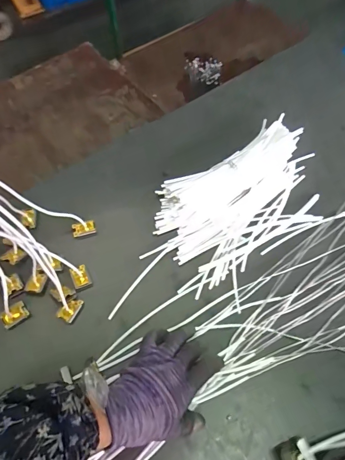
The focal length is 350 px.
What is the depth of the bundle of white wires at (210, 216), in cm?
57.9
